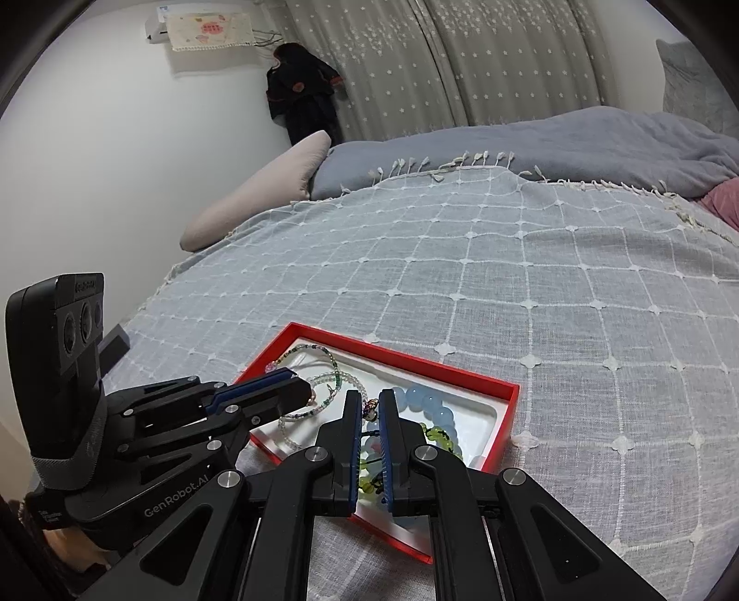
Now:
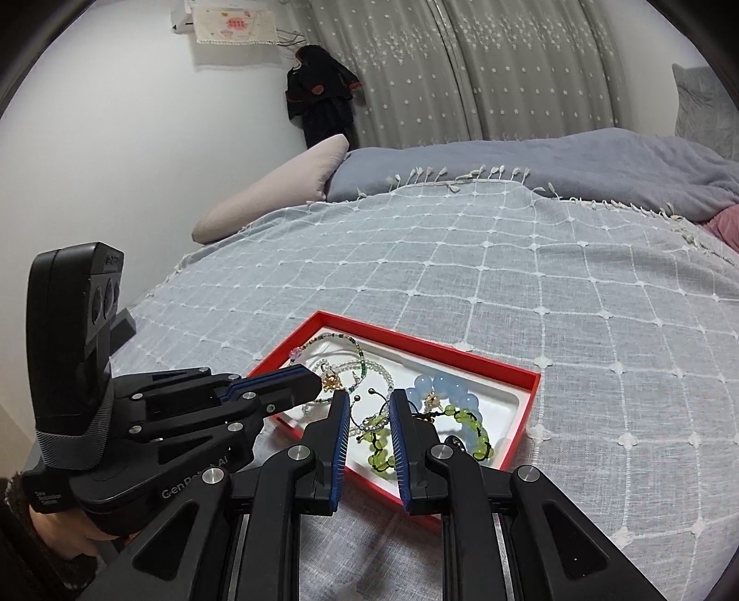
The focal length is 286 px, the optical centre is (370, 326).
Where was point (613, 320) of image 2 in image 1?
[606, 310]
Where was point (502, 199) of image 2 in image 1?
[488, 186]
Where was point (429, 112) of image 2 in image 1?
[412, 101]
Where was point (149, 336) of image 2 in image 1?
[142, 351]
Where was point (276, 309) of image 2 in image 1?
[260, 318]
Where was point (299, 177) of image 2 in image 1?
[281, 177]
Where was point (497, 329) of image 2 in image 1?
[481, 327]
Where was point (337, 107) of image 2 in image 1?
[319, 102]
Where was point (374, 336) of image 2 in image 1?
[347, 347]
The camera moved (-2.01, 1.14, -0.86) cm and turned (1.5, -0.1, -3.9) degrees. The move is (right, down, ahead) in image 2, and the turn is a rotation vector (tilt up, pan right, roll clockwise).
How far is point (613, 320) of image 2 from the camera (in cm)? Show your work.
Same point in image 1: (606, 310)
Lens distortion: too large to triangulate
Depth ≈ 20.5 cm
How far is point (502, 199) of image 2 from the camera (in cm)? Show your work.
Same point in image 1: (488, 186)
Lens distortion: too large to triangulate
Depth ≈ 52.2 cm
